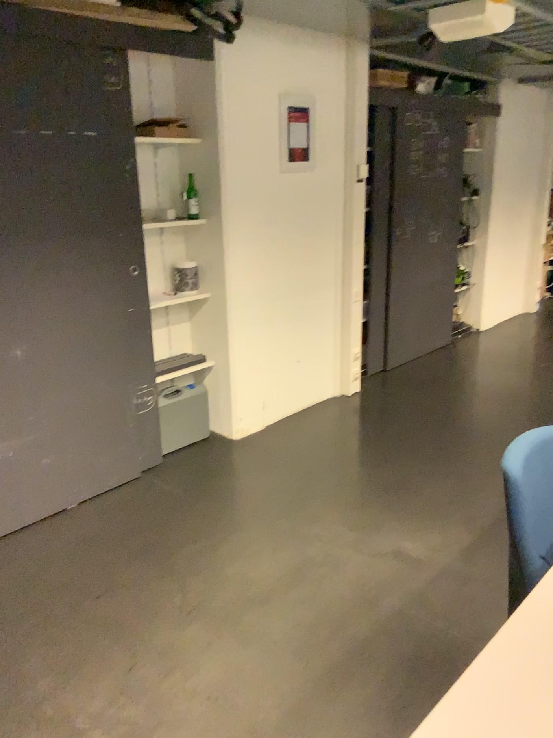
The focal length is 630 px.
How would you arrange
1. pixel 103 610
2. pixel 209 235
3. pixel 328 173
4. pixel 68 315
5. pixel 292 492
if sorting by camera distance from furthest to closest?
pixel 328 173 → pixel 209 235 → pixel 292 492 → pixel 68 315 → pixel 103 610

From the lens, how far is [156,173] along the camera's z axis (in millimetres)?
3294

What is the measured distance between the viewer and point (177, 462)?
341cm

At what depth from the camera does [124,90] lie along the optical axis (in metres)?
2.83

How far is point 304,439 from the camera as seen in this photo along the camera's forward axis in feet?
12.0

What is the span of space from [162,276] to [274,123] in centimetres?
107

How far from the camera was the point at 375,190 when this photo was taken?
173 inches

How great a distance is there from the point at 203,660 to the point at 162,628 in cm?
22

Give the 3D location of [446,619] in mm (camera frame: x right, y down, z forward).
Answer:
(587, 866, 2187)

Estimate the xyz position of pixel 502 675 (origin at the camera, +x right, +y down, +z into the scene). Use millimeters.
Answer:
(356, 482, 996)

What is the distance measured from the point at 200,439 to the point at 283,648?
1763 millimetres

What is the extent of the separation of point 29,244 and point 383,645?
2.03m

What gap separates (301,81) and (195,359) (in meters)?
1.70

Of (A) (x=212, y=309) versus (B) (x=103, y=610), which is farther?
(A) (x=212, y=309)

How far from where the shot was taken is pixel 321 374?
4.22 metres

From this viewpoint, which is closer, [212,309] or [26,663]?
[26,663]

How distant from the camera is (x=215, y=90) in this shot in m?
3.17

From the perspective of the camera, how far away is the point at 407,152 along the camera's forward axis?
454 centimetres

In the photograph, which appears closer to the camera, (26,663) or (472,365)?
(26,663)

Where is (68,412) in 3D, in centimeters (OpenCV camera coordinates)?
(-95, 20, 286)

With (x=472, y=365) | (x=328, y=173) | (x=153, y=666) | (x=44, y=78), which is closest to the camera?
(x=153, y=666)

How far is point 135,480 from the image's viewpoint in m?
3.22

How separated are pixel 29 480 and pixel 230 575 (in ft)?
3.34
